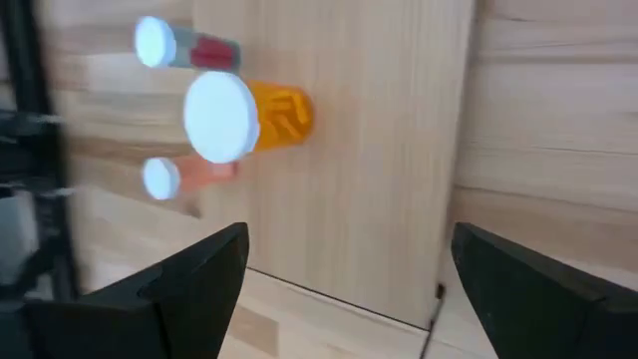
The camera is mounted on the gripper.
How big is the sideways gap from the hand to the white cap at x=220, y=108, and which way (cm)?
Roughly 6.3 cm left.

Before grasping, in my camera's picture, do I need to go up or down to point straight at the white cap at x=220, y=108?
The answer is up.

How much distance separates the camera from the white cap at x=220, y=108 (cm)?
Looks like 16.2 cm.

